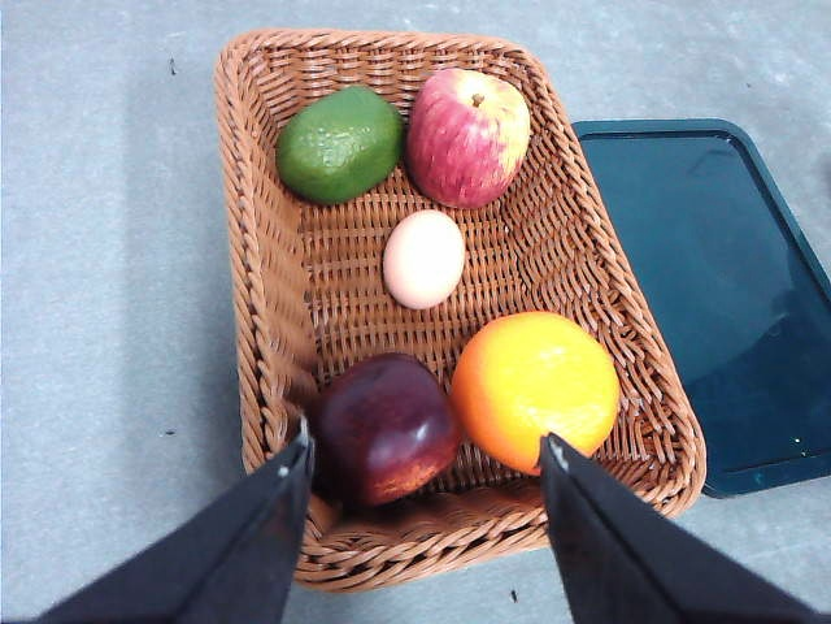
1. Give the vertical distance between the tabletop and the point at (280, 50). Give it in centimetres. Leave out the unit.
6.0
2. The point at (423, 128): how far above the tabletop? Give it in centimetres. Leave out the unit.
6.6
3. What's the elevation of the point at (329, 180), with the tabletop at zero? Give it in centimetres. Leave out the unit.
4.9
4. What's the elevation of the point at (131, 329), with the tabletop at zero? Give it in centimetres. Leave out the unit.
0.0
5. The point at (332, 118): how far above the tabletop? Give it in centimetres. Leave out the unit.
6.7
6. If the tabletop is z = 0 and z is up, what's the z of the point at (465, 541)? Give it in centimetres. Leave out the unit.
6.7
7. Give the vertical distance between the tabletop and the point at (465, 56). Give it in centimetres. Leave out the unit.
5.9
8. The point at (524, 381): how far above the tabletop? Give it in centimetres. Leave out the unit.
7.1
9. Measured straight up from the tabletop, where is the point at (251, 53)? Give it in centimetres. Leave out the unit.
6.2
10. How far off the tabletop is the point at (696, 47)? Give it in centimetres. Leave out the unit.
0.0
